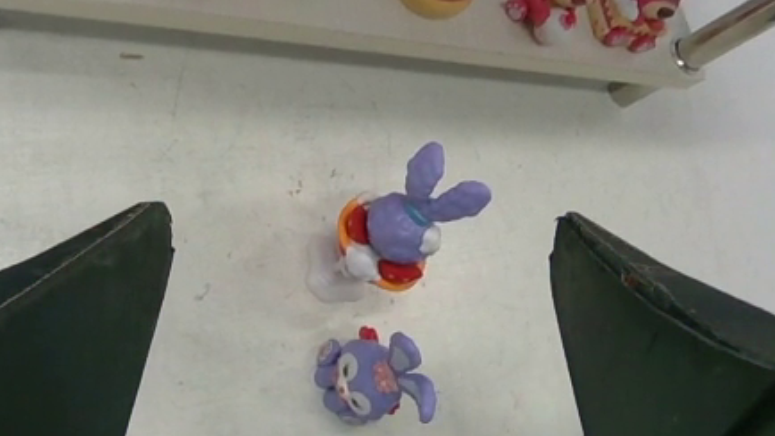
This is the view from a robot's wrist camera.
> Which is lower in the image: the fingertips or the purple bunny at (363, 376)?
In the image, the purple bunny at (363, 376) appears lower than the fingertips.
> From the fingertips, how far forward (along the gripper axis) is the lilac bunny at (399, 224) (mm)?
The lilac bunny at (399, 224) is 95 millimetres ahead.
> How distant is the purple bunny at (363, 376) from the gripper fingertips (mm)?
About 185 millimetres.
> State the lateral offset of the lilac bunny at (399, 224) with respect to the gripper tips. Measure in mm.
Around 11 millimetres to the right.
